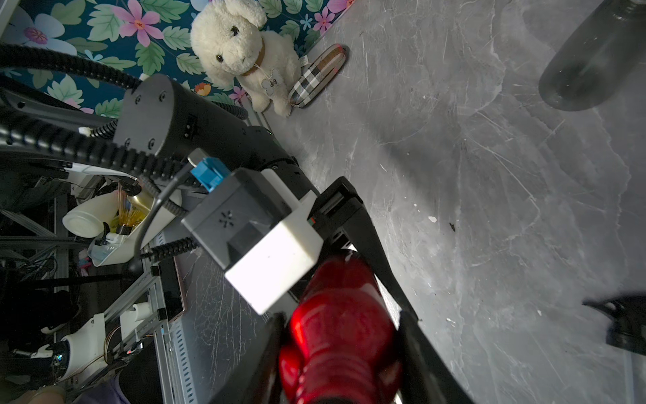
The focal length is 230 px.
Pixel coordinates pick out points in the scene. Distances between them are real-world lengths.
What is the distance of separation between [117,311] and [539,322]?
3.508ft

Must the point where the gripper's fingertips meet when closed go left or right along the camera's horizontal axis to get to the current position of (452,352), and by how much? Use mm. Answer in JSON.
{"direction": "right", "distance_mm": 178}

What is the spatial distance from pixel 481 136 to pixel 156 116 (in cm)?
42.4

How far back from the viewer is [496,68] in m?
0.379

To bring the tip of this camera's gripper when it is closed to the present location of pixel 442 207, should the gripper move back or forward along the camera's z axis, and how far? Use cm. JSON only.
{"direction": "forward", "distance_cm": 28.5}

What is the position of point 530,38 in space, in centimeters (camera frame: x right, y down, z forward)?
(31.8, -23.9, 36.5)

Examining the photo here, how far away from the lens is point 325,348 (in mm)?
68

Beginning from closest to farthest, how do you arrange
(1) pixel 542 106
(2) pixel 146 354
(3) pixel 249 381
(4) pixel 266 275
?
1. (3) pixel 249 381
2. (4) pixel 266 275
3. (1) pixel 542 106
4. (2) pixel 146 354

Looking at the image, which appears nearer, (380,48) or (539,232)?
(539,232)

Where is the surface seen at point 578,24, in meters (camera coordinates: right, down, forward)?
(0.371, -0.244, 0.340)

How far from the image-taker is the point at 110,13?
0.398 meters

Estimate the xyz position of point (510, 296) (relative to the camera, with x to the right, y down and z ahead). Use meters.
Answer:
(0.252, 0.133, 0.323)

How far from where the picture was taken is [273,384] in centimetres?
7.0

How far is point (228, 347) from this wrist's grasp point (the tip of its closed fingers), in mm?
560

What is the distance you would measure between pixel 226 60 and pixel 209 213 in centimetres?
43.4

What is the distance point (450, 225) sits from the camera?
37.0 centimetres

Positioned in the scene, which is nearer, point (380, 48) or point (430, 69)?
point (430, 69)

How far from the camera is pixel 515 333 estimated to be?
0.314 m

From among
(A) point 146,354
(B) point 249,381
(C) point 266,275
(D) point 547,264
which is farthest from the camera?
(A) point 146,354

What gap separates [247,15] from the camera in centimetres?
40.6

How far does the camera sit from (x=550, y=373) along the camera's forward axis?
0.960ft

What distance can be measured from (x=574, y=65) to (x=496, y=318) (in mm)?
327

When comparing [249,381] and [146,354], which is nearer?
[249,381]

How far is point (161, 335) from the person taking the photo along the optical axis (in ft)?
2.071

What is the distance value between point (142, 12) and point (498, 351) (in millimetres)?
788

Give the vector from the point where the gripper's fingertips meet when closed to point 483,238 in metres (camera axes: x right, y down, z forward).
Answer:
(0.230, 0.009, 0.253)

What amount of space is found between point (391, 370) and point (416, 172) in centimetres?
37.4
